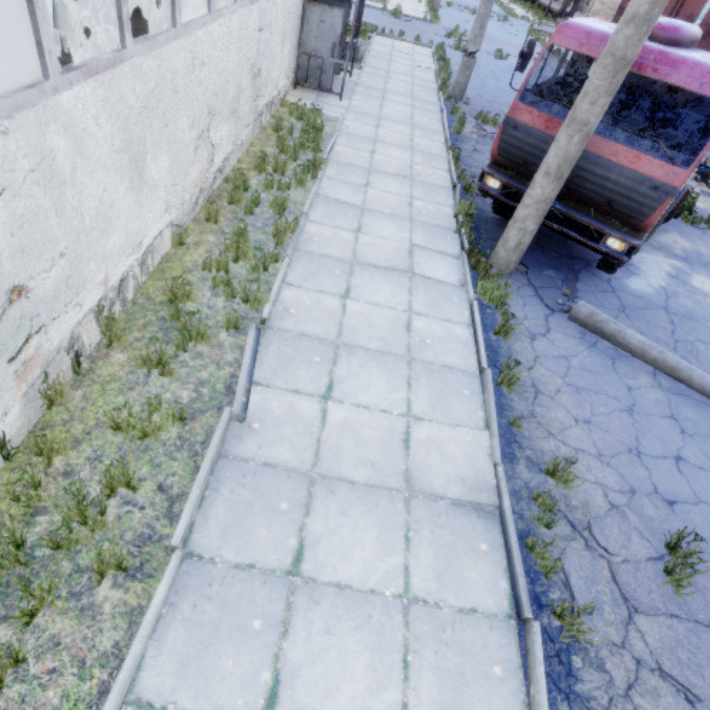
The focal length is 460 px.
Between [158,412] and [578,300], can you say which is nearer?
[158,412]

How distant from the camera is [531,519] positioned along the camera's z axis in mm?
4971

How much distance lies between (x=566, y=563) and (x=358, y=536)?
2.05 m

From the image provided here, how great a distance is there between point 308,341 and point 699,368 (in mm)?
6379

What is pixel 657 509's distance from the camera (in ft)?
17.6

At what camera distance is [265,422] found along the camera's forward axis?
16.7ft

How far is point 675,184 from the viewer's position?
6.56m

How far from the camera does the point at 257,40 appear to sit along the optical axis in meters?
8.72

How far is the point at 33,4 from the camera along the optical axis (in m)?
3.17

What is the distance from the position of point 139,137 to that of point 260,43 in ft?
18.1

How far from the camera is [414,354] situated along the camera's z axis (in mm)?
6358

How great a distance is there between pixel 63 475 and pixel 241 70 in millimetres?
7599

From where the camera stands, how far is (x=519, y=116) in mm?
7405

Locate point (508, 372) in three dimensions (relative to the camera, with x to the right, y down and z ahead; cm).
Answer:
(199, 21, 601)

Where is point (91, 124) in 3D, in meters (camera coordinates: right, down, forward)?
(-2.51, -2.20, 4.16)

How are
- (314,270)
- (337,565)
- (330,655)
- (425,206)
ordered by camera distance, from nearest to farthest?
(330,655)
(337,565)
(314,270)
(425,206)

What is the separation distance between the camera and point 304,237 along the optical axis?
7.84 m

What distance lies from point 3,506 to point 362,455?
10.8 feet

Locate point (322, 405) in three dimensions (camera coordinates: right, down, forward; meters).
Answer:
(-0.38, 0.58, 5.42)

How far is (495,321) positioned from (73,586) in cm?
619

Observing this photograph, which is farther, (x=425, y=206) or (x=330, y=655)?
(x=425, y=206)

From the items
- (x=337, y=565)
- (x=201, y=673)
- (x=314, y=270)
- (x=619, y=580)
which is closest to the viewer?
(x=201, y=673)

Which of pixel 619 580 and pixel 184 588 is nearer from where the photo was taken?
pixel 184 588
